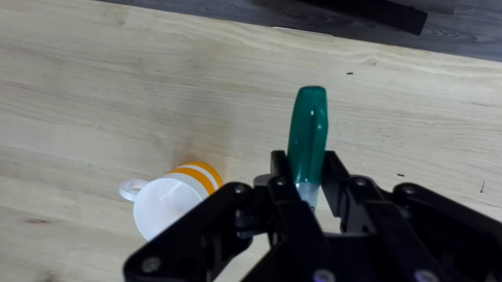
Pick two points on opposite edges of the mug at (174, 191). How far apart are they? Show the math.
Actual size: about 9.9 cm
Opposite edges: (133, 213), (216, 171)
Size in the image = sqrt((216 - 133)^2 + (213 - 171)^2) = 93 px
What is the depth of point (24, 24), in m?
0.34
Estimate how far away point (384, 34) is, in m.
1.13
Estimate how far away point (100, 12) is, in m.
0.33
